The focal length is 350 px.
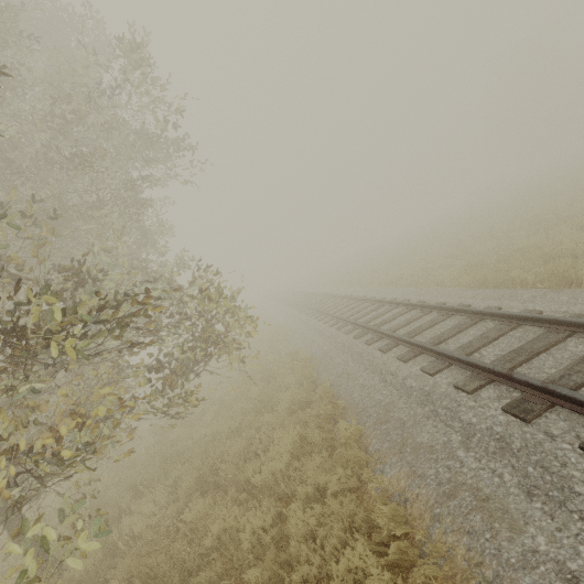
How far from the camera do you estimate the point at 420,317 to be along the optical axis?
9.68 m

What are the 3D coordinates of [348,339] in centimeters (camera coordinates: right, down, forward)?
(178, 148, 1104)

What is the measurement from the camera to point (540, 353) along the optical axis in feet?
17.6

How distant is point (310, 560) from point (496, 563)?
2.25 metres

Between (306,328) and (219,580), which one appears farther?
(306,328)

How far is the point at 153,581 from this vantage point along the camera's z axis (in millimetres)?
5162

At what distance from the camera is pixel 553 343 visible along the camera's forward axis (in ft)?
17.6

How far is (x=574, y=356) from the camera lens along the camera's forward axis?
4.93 meters

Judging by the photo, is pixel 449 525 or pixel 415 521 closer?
pixel 449 525

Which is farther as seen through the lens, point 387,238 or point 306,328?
point 387,238

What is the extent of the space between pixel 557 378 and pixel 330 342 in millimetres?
8034

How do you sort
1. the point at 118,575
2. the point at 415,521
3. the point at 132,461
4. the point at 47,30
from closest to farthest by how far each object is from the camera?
1. the point at 415,521
2. the point at 118,575
3. the point at 132,461
4. the point at 47,30

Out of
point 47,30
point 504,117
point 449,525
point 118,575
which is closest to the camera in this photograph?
point 449,525

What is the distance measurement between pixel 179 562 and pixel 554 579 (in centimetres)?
480

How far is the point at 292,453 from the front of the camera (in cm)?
713

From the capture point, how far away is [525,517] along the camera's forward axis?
3.33 meters

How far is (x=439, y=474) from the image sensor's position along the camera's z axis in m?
4.32

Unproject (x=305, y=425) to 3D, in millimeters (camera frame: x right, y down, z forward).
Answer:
(297, 2793, 7502)

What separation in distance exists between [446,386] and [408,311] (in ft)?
17.0

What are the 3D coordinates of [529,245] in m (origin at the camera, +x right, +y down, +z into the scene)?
(8.39, -1.67, 12.27)

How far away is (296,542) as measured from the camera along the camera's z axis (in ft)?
14.7

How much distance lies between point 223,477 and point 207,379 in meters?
9.80
